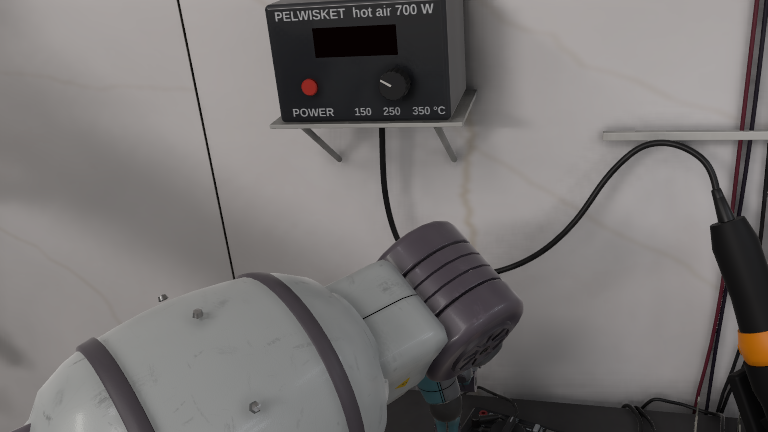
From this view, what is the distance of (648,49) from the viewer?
0.599 m

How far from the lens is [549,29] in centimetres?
61.1

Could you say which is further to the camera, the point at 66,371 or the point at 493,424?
the point at 493,424

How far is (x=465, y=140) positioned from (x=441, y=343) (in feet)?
1.005

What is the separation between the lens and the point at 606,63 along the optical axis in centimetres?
61.2

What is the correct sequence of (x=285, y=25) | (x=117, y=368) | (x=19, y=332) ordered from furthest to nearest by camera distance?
1. (x=19, y=332)
2. (x=285, y=25)
3. (x=117, y=368)

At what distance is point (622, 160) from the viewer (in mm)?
610

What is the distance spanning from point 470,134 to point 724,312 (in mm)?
311

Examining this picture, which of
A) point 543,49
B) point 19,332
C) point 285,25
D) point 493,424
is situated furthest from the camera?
point 19,332

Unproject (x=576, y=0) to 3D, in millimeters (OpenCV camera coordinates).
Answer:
(167, -187, 596)

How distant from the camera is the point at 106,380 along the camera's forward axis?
31.2 centimetres

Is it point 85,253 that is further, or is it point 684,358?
point 85,253

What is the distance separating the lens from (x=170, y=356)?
0.322 m

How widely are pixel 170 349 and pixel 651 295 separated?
526 mm

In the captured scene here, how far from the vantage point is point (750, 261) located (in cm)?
56.3

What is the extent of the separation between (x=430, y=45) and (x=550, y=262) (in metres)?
0.282

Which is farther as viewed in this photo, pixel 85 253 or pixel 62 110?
pixel 85 253

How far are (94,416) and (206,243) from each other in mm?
508

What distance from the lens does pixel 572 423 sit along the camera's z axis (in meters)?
0.726

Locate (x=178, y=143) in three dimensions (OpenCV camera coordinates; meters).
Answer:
(-0.226, -0.080, 0.753)

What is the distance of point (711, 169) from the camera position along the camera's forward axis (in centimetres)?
58.1

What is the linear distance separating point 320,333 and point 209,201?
463 mm

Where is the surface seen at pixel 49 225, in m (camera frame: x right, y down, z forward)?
(-0.413, 0.012, 0.847)
